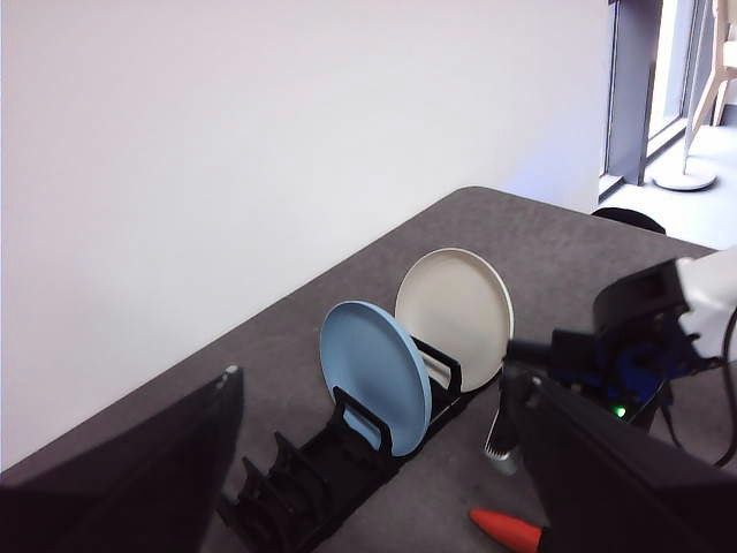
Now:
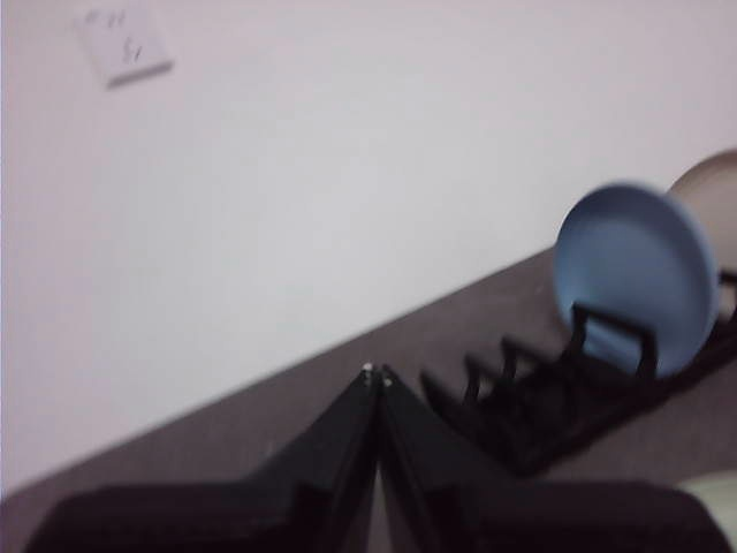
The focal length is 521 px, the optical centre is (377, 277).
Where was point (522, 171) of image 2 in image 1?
[298, 210]
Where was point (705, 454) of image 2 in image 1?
[419, 524]
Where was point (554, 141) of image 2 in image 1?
[326, 180]
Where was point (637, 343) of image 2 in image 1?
[379, 426]
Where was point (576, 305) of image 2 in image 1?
[336, 388]
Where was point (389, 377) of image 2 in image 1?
on the gripper
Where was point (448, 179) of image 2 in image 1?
[226, 227]
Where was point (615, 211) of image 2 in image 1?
[364, 317]
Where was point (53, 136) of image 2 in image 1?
out of view
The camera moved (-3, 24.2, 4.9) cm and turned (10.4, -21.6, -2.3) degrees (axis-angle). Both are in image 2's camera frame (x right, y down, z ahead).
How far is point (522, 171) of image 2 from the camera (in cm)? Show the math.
Match in image 1: (298, 210)
Lens distortion: small
Corrected for the turn = (298, 210) rotated by (-10.4, 21.6, 2.3) degrees = (498, 307)
Parallax in y = 307 - 171 = 136 px
Pixels from centre = 307 - 277 = 30 px
Depth = (focal length × move down - pixels from centre × move ahead) / parallax = (521 × 24.2 - 30 × 4.9) / 136 = (12608.2 - 147) / 136 = 12461.2 / 136 = 91.6 cm
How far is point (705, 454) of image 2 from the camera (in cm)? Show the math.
Match in image 1: (419, 524)
Lens distortion: small
Corrected for the turn = (419, 524) rotated by (-10.4, 21.6, 2.3) degrees = (638, 698)
Parallax in y = 698 - 454 = 244 px
Pixels from centre = 698 - 277 = 421 px
Depth = (focal length × move down - pixels from centre × move ahead) / parallax = (521 × 24.2 - 421 × 4.9) / 244 = (12608.2 - 2062.9) / 244 = 10545.3 / 244 = 43.2 cm
